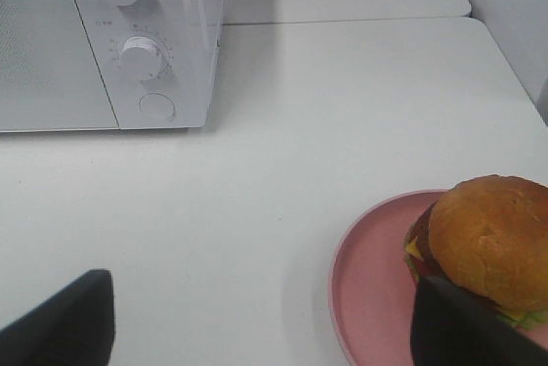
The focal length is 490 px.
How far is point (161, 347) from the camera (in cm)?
36.9
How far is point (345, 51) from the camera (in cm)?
64.0
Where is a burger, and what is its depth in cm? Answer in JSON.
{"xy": [504, 240], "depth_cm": 30.8}
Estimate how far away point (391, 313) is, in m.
0.373
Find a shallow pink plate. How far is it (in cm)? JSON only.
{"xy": [370, 287], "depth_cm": 38.9}
